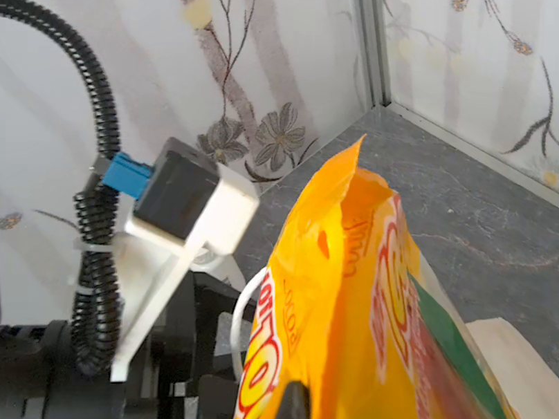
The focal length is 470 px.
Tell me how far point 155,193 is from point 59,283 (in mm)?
523

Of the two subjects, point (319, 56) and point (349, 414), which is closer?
point (349, 414)

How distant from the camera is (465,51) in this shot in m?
0.620

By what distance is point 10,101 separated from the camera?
50.1cm

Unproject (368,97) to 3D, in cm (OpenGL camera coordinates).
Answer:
(16.3, 19.3, -82.0)

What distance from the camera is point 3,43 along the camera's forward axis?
1.529 ft

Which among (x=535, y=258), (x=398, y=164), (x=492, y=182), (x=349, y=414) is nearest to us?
(x=349, y=414)

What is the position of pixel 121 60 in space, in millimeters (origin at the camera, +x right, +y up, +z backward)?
(-182, 166, -545)

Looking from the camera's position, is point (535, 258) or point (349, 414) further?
point (535, 258)

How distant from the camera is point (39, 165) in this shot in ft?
1.826

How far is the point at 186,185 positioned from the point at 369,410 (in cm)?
13.1

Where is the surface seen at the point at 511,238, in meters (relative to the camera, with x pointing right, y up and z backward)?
(0.296, -0.032, -0.587)

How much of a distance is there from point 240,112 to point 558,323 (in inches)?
18.60

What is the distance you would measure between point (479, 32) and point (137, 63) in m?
0.439

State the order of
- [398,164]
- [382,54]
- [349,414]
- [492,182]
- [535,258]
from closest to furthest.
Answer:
[349,414]
[535,258]
[492,182]
[398,164]
[382,54]

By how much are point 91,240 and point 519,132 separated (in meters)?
0.610

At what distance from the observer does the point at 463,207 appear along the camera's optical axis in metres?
0.632

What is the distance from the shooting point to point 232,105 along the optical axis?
671 millimetres

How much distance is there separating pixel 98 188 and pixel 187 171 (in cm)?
3.5

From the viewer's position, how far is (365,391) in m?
0.086

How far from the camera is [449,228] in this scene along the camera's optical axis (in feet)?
2.029

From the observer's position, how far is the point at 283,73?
2.275 ft
